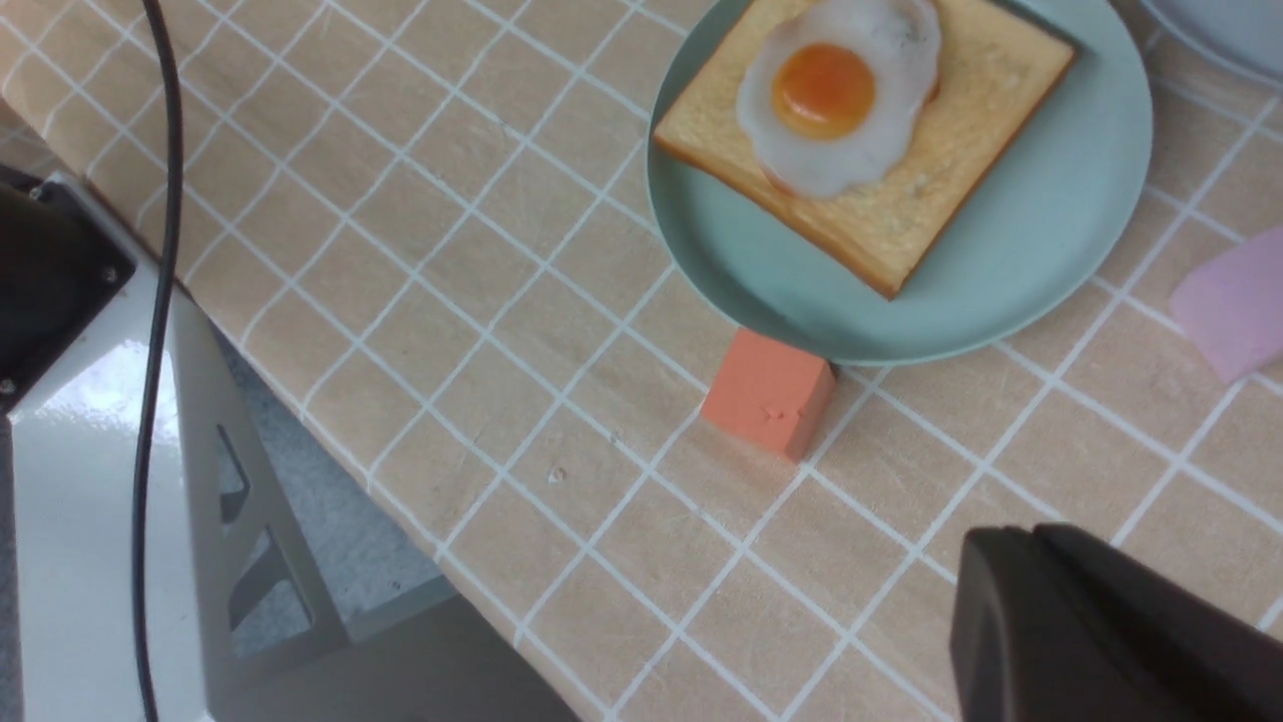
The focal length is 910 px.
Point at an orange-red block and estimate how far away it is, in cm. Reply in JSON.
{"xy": [773, 384], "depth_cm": 31.9}
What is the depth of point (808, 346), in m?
0.34
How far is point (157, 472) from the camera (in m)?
0.44
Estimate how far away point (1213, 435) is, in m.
0.31
